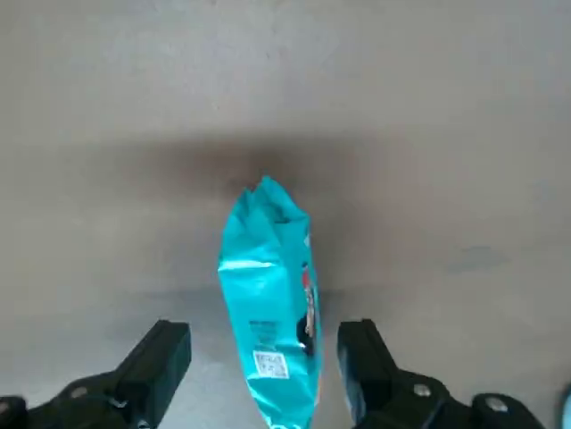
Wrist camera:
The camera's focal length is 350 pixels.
[INFO] depth to the potato chips at pixel (269,286): 146 mm
[INFO] Euclidean distance the surface at (268,87) to the potato chips at pixel (269,286): 92 mm
[INFO] the surface at (268,87) depth estimate: 163 mm
[INFO] estimated 3D distance, the surface at (117,53) to the surface at (27,282): 124 mm
[INFO] distance camera to the surface at (285,34): 157 mm
[INFO] depth reading for the surface at (270,56): 159 mm
